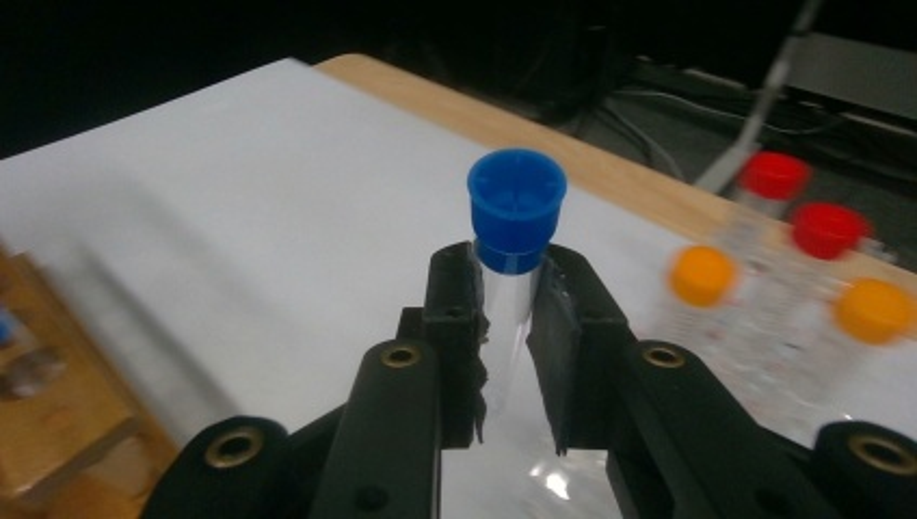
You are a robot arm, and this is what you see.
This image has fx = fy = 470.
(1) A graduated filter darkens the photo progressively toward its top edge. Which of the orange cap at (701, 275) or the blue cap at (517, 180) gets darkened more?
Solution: The blue cap
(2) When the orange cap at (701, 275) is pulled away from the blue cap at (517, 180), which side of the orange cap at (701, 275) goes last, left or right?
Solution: Left
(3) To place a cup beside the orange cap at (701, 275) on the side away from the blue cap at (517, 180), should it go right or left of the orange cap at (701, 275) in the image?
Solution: Right
